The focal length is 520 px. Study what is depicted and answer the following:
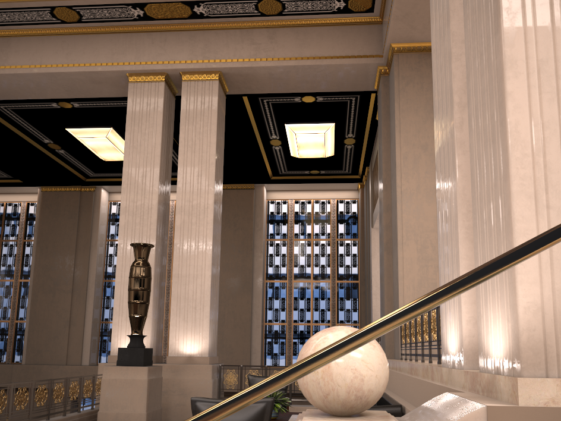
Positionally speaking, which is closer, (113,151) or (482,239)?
(482,239)

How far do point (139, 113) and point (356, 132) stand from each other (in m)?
5.38

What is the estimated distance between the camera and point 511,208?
8.34 feet

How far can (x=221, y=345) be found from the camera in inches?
606

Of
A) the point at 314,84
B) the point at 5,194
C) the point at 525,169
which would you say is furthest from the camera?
the point at 5,194

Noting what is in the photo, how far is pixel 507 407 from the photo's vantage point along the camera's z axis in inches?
89.2

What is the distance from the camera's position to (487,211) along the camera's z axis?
294cm

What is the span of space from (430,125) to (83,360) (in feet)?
41.1

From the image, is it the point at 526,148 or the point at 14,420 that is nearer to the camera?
the point at 526,148

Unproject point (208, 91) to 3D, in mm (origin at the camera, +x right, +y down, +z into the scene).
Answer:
(-1346, -2207, 10096)

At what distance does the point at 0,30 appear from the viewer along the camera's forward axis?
417 inches

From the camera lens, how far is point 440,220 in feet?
13.6

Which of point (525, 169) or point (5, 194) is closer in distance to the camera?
point (525, 169)

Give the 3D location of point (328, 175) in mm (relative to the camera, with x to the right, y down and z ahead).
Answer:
(1464, -1047, 16166)

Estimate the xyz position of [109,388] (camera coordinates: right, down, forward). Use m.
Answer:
(-2.43, 2.51, 7.22)

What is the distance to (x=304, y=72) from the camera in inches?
399

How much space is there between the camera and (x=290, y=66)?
9.93m

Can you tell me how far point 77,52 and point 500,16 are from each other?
9262mm

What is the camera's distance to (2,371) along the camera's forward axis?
15544 millimetres

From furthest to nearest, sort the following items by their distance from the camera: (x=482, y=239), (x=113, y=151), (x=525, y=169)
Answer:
(x=113, y=151) → (x=482, y=239) → (x=525, y=169)

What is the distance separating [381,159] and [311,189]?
296 inches

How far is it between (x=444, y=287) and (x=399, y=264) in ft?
21.5

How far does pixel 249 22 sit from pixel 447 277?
7634 mm
